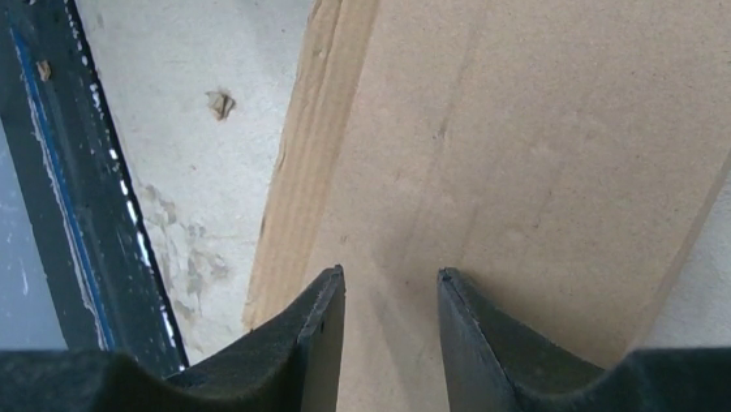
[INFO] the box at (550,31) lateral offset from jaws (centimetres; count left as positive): -3.5
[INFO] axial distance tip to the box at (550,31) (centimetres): 2.3
